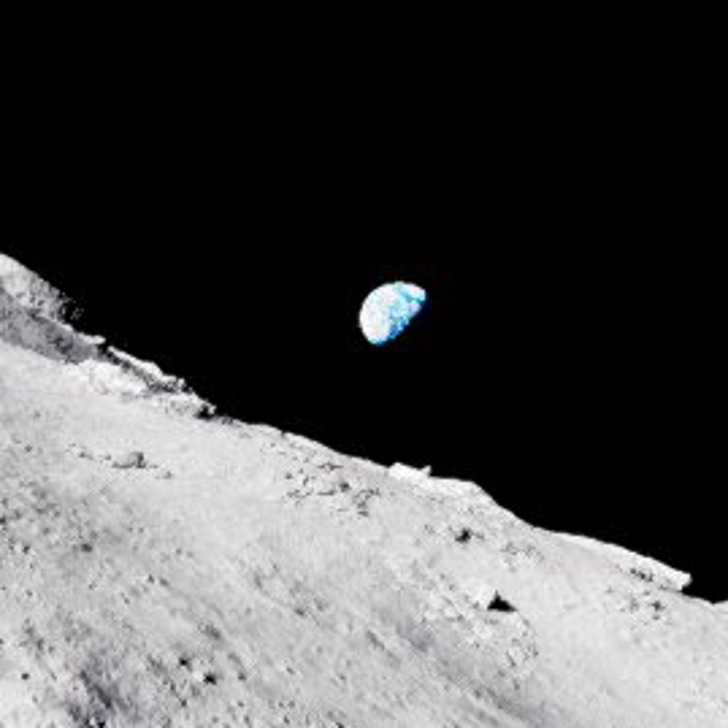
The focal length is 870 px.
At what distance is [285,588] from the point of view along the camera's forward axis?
38.3 m

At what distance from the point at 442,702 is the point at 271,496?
1001 inches

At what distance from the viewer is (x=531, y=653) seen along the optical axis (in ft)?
138

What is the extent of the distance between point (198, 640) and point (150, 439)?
34234 millimetres

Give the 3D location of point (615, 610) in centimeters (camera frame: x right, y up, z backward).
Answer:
(1618, -1599, -5213)

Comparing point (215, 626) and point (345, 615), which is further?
point (345, 615)

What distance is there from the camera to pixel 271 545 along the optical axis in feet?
149

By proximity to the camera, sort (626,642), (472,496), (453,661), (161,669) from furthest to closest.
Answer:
1. (472,496)
2. (626,642)
3. (453,661)
4. (161,669)

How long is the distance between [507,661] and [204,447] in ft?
93.7

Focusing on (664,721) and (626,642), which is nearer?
(664,721)

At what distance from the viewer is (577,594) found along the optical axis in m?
52.8

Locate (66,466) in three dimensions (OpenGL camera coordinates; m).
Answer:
(-14.75, -5.81, -46.59)

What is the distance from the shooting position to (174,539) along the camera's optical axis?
129 ft

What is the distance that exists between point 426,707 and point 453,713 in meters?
1.38

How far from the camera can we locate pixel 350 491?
56.8 metres

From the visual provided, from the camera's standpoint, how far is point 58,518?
34.1m

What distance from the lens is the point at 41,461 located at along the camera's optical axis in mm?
45739

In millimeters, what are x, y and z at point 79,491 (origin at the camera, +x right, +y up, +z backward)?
(-12863, -6398, -42207)

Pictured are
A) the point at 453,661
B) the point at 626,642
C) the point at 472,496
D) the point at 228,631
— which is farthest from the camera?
the point at 472,496

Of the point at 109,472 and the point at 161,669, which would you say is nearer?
the point at 161,669

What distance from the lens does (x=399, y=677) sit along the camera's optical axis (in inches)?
1199

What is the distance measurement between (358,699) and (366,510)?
29370 millimetres

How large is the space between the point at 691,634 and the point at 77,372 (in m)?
51.5
